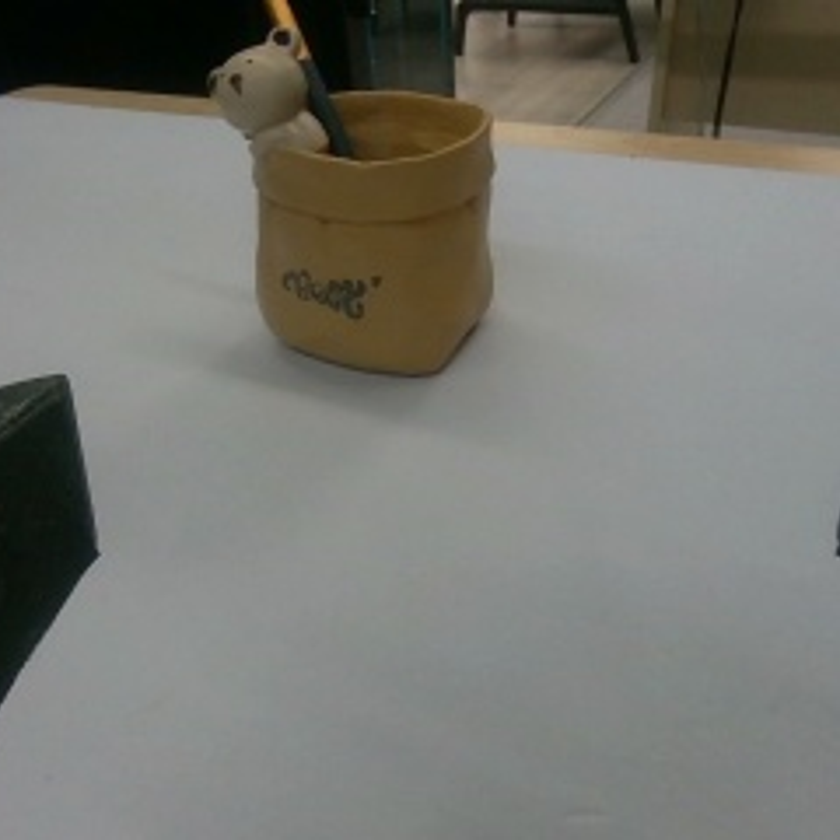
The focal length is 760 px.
the tan pouch-shaped cup at (376,239) aperture needed: 76 mm
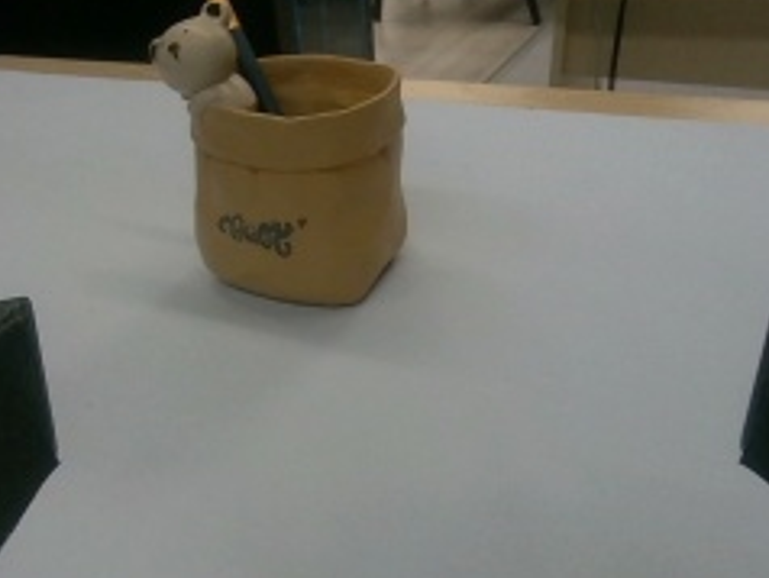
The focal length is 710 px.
the cup at (302,179) aperture needed: 75 mm
